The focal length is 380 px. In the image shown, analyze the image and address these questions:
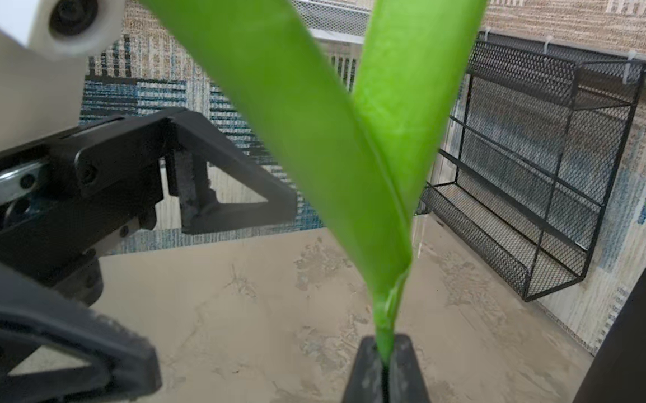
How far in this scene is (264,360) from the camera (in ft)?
1.63

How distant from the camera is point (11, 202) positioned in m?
0.17

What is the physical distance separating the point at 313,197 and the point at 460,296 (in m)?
0.61

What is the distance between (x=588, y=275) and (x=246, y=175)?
571 millimetres

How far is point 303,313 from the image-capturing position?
1.862 ft

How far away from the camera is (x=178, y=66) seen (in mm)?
629

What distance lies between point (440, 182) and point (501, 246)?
0.21 metres

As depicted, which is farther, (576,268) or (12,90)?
(576,268)

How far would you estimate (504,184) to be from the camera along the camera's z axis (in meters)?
0.67

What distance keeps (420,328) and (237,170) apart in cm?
43.3

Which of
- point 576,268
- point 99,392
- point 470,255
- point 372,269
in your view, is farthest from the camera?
point 470,255

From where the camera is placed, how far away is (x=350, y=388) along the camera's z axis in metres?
0.08

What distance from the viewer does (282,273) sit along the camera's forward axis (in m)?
0.64

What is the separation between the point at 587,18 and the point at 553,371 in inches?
18.57

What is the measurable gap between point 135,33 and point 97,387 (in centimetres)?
58.5

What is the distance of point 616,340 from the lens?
0.34m

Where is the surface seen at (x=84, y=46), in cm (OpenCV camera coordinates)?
(-8.8, -5.5, 15.1)

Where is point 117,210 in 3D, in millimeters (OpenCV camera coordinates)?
(-100, 2, 212)

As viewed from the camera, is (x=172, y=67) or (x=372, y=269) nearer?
(x=372, y=269)

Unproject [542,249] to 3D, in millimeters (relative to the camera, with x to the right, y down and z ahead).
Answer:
(360, 73, 584)

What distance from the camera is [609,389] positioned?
0.34m

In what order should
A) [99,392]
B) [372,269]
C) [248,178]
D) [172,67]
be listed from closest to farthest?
[372,269] → [99,392] → [248,178] → [172,67]

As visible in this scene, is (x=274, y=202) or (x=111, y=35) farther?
(x=274, y=202)
